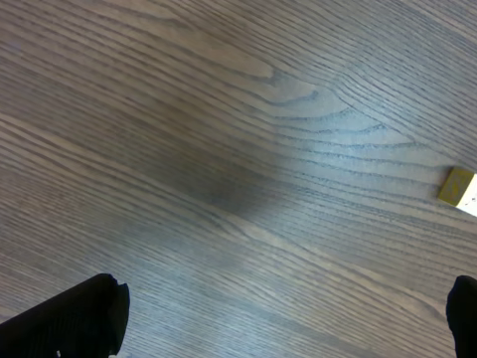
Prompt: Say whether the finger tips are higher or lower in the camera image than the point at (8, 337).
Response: The finger tips are higher in the camera image.

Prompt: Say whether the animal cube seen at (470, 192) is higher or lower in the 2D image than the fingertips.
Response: The animal cube seen at (470, 192) is higher in the 2D image.

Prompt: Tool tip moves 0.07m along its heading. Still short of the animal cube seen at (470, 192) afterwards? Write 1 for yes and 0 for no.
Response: 1

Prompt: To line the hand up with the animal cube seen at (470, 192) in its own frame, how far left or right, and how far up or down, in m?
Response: The gripper should go 0.152m to the right and 0.047m down.

